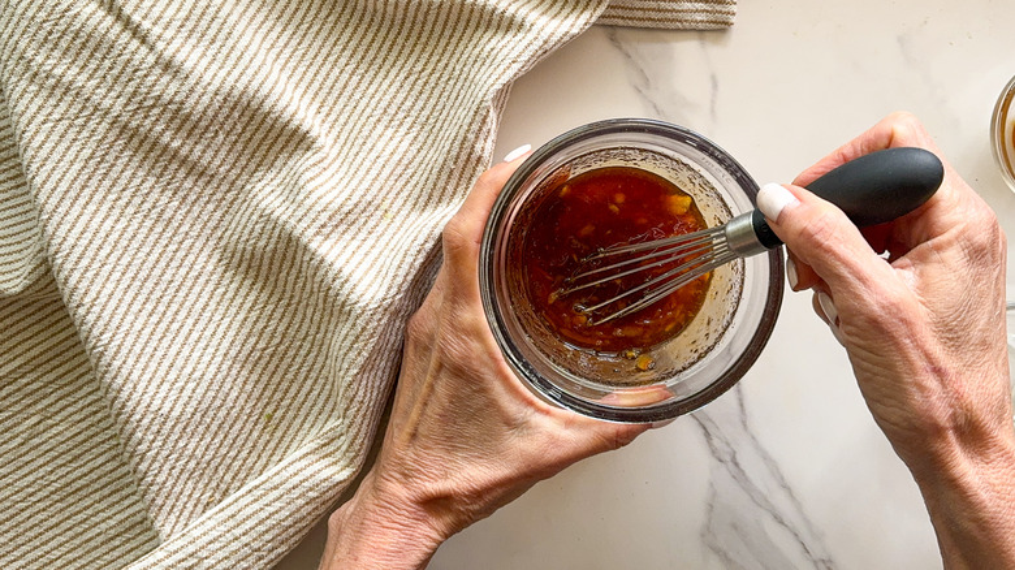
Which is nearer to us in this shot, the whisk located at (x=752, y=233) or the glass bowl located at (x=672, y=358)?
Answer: the whisk
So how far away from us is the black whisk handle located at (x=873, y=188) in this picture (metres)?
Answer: 0.491 m
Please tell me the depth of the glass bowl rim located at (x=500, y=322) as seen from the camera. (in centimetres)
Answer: 55.8 cm
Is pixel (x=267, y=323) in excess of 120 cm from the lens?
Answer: no
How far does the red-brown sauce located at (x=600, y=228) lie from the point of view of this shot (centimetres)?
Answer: 58.2 cm
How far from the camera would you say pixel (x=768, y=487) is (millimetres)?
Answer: 681 mm
